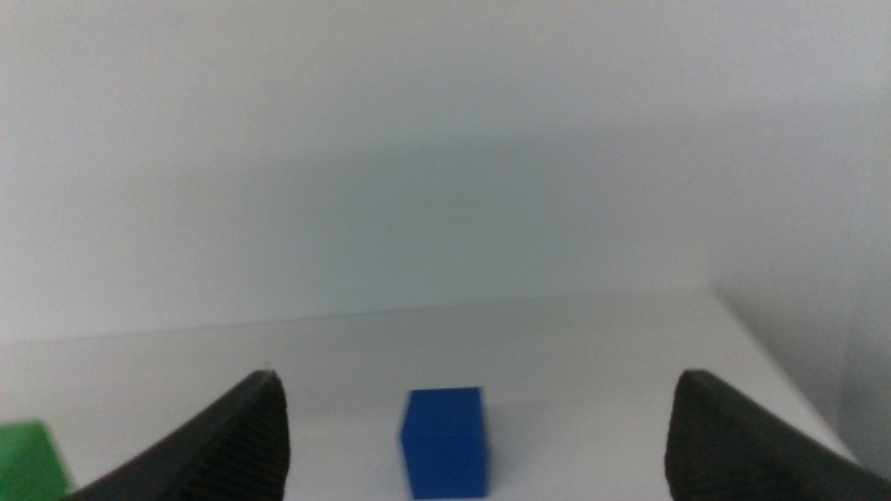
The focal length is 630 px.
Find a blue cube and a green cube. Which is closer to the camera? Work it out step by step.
Blue cube: pixel (446, 441), depth: about 38.3 cm
Green cube: pixel (31, 464), depth: about 34.0 cm
Depths: 34.0 < 38.3
Answer: green cube
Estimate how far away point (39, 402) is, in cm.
59.1
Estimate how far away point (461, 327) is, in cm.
63.5
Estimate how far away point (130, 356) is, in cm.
65.9
